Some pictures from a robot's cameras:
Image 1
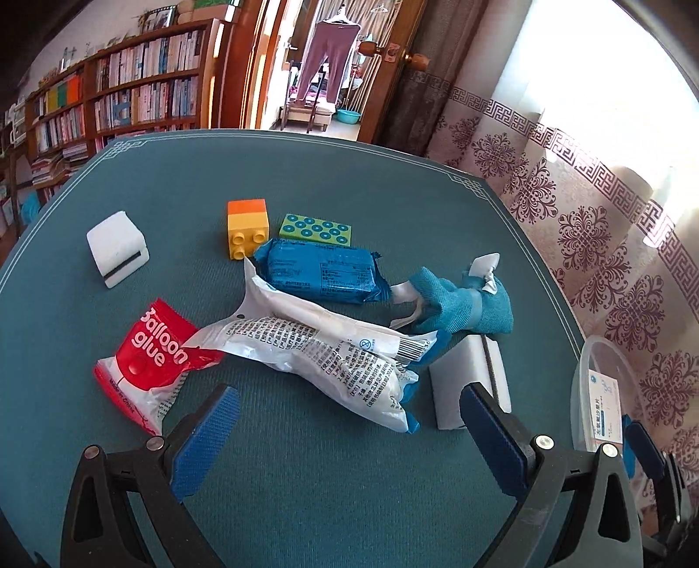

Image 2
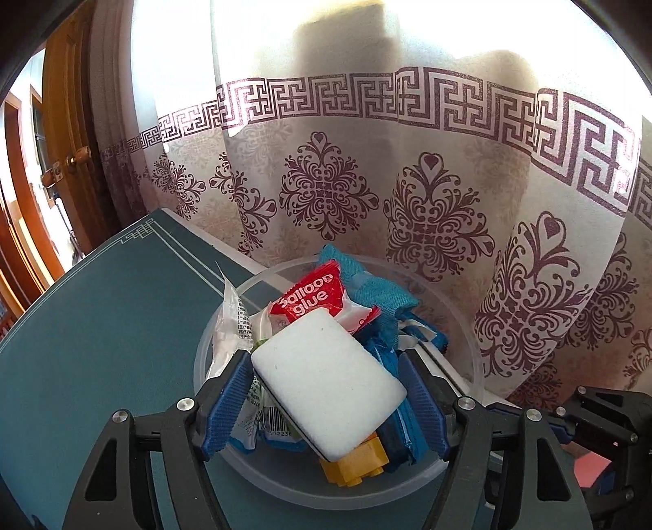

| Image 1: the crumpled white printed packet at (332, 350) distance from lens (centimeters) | 13.3 |
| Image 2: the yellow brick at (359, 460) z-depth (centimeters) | 11.8 |
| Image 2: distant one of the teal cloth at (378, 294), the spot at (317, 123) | spot at (317, 123) |
